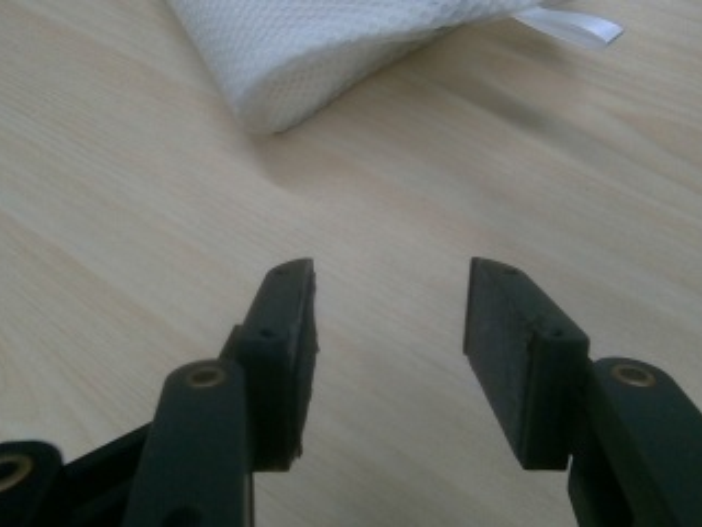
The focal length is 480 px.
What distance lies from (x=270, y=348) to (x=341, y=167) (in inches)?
4.01

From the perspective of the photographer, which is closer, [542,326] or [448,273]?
[542,326]

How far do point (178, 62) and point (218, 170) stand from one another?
0.06m

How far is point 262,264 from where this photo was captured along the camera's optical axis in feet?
0.51

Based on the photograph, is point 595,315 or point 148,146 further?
point 148,146

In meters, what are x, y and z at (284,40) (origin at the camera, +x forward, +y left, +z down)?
(0.151, 0.021, -0.071)

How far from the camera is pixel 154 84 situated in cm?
18.6

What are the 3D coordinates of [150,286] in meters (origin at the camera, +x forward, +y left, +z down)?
(0.156, 0.066, 0.008)

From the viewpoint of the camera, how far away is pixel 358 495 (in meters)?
0.13

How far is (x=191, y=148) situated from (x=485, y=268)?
125mm

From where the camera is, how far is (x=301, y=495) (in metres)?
0.13

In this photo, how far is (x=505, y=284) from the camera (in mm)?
87

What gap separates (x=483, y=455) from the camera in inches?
5.14

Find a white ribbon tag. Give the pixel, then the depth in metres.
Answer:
(571, 27), 0.168 metres

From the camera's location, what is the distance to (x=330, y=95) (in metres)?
0.17

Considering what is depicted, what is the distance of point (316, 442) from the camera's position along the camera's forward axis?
0.448 ft

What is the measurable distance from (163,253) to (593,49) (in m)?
0.17

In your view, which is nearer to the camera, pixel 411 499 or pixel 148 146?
pixel 411 499
